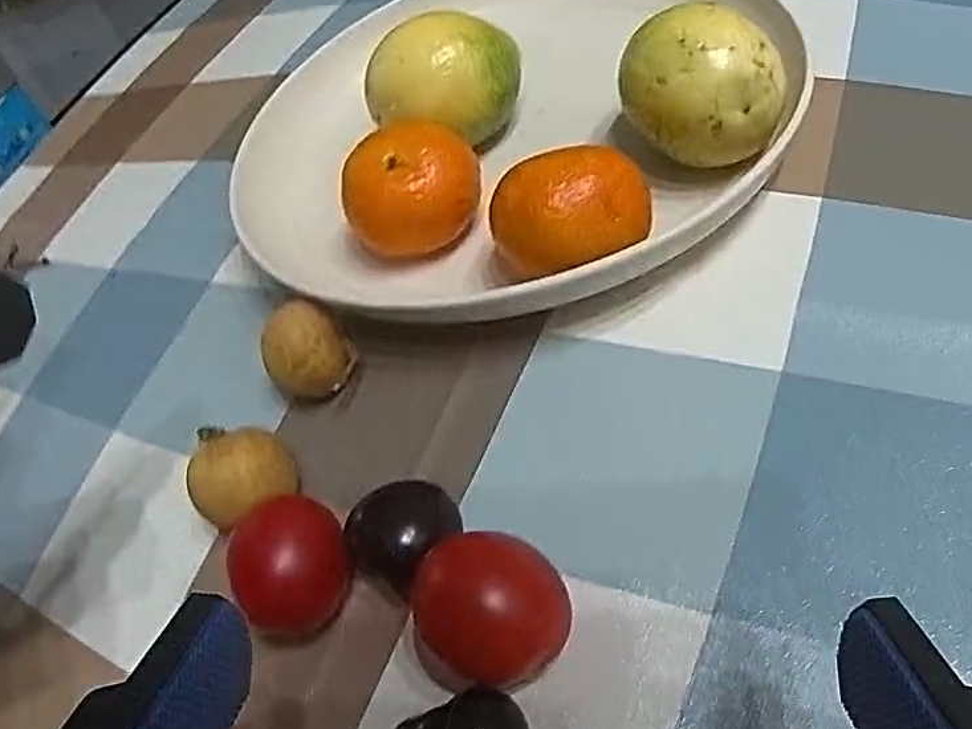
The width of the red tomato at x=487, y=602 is 3.2 cm.
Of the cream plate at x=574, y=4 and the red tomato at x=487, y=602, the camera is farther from the cream plate.
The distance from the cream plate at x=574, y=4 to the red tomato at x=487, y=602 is 25.3 cm.
